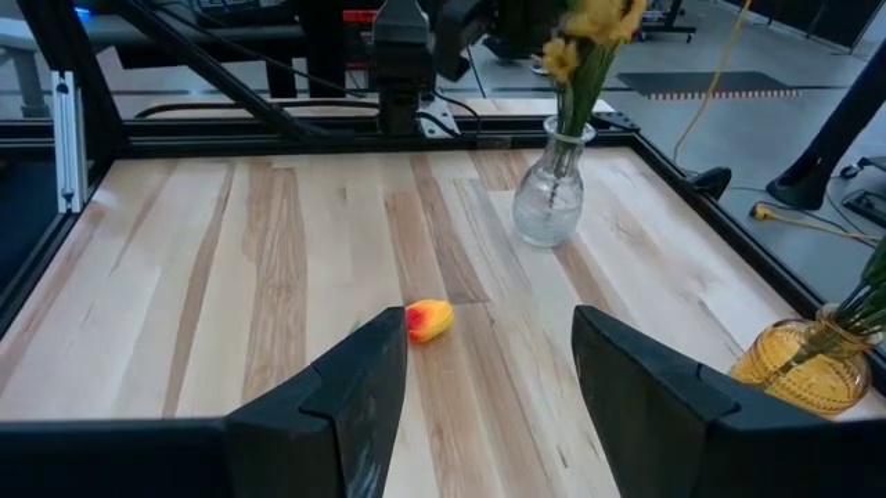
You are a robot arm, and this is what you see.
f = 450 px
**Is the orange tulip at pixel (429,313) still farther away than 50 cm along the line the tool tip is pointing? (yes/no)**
no

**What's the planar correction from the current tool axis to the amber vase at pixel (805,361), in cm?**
right by 22.0 cm / down by 11.4 cm

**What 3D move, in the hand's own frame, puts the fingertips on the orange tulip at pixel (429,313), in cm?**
left by 2.8 cm / down by 13.0 cm / forward by 24.7 cm

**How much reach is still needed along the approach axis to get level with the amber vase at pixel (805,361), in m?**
0.151 m

